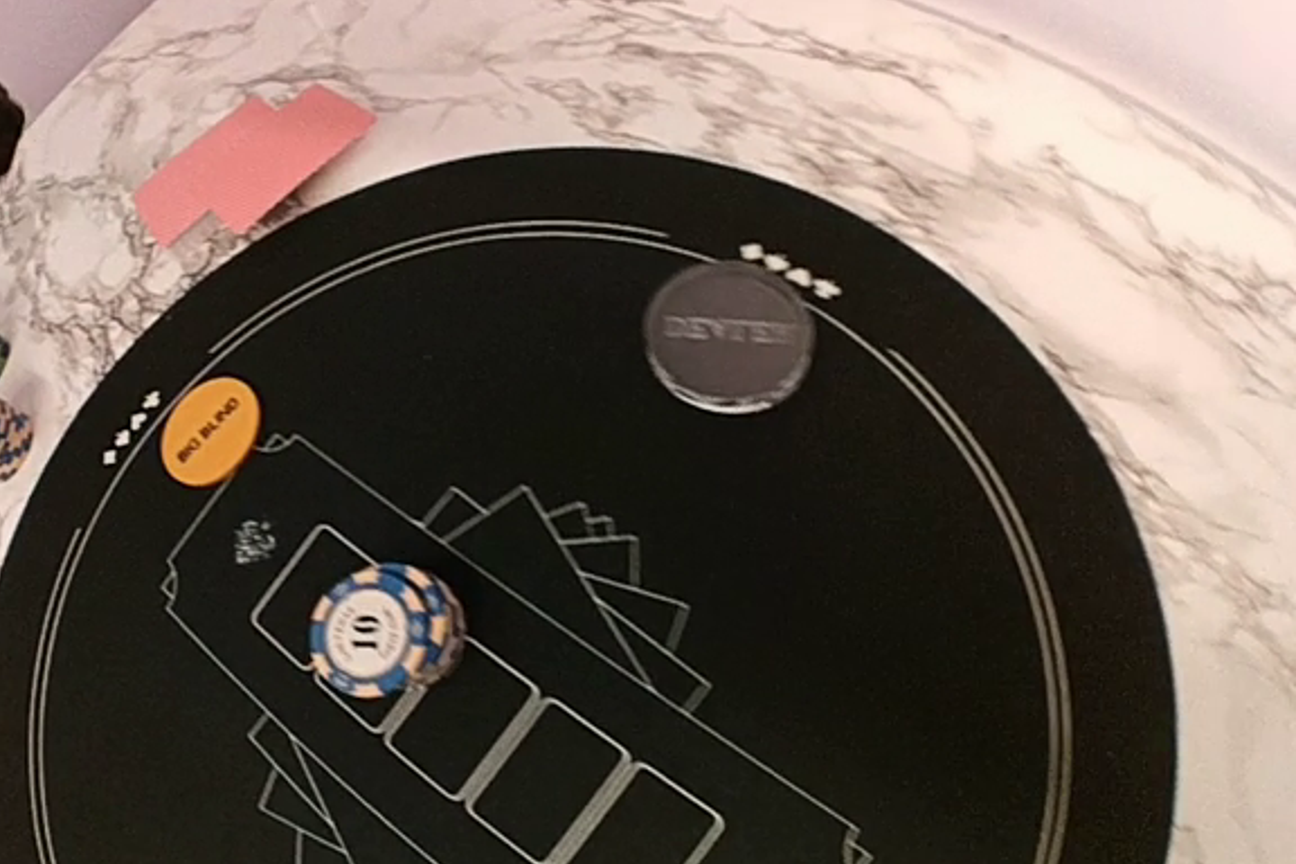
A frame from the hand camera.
Prompt: If the robot picked up the orange Big Blind button seen at x=208, y=435, would it need to carry it left or right to reach the grey button seen at x=727, y=327?
Response: right

Prompt: Is the width of the grey button seen at x=727, y=327 larger than 10 cm?
Response: nope

Prompt: Getting the marble to the grey button seen at x=727, y=327 means moving it which way on screen, right or left?
Response: left

Prompt: If you start at the orange Big Blind button seen at x=208, y=435 and move toward the marble in the picture, do you go down or up?
Response: up

